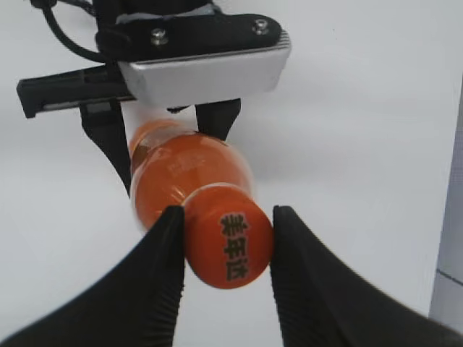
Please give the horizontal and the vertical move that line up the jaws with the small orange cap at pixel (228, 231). left: 0.0 cm, then up: 1.0 cm
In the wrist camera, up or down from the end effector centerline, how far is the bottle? up: 0.8 cm
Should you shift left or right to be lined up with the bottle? left
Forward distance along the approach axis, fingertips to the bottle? approx. 3.6 cm
